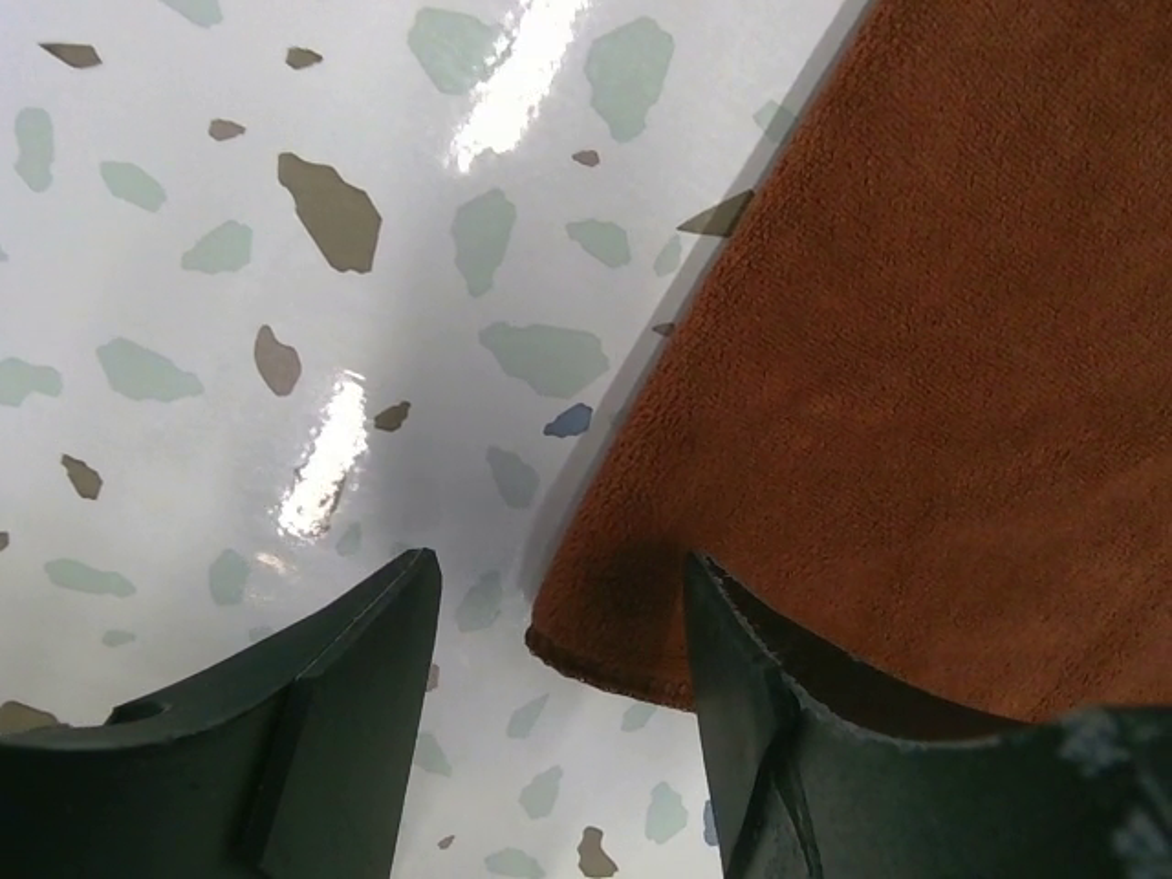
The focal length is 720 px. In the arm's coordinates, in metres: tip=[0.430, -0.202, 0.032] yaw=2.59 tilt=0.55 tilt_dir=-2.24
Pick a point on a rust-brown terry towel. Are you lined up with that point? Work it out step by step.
Rust-brown terry towel: pixel (901, 412)
Where the gripper would land: (556, 538)
Error right in the picture: about 0.077 m
Error up in the picture: about 0.028 m
Picture right, in the arm's axes = (cos(yaw), sin(yaw)) = (cos(2.59), sin(2.59)) = (-0.852, 0.524)
Picture up, in the arm's axes = (-sin(yaw), cos(yaw)) = (-0.524, -0.852)
Move = error right * picture right + error up * picture up = 0.077 * (-0.852, 0.524) + 0.028 * (-0.524, -0.852) = (-0.080, 0.016) m
New position = tip + move = (0.430, -0.202) + (-0.080, 0.016) = (0.350, -0.186) m
Length of the move = sqrt((-0.080)^2 + 0.016^2) = 0.082 m
Lined up (within 0.02 m)? 0.082 >= 0.02, so no
